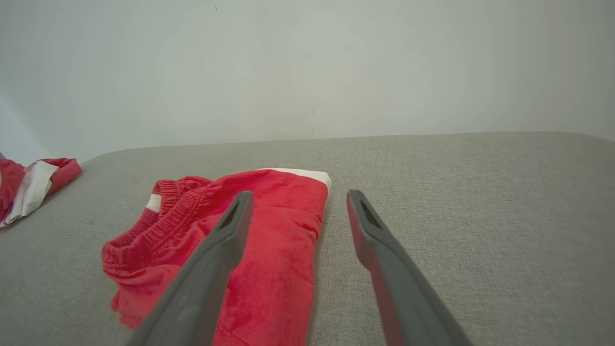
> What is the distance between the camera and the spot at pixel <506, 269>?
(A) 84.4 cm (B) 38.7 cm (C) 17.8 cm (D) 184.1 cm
C
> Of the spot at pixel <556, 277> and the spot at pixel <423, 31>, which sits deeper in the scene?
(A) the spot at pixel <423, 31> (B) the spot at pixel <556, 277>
A
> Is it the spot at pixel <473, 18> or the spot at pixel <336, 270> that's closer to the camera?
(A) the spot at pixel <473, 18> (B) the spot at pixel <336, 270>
B
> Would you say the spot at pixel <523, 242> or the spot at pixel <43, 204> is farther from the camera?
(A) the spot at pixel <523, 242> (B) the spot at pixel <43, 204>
B
